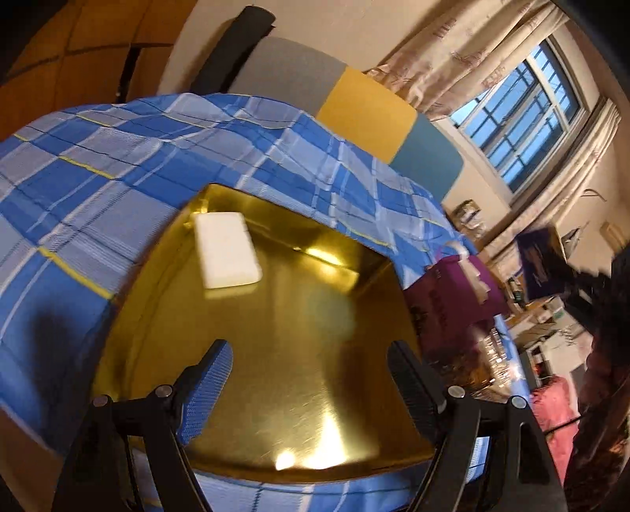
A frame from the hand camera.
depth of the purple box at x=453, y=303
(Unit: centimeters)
~22.7 cm.

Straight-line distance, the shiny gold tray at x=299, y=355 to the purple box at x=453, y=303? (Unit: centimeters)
~17.1 cm.

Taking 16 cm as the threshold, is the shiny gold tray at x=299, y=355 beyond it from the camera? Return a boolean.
True

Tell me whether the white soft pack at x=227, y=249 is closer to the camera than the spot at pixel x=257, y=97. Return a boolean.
True

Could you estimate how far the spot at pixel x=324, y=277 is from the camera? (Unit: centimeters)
~31.7 cm.

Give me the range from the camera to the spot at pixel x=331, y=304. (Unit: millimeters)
~293 mm.

